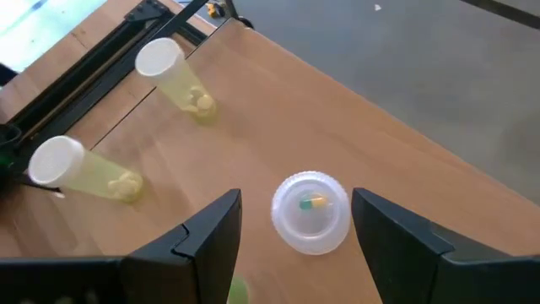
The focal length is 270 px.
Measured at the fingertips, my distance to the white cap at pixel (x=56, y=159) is 5.1 inches.
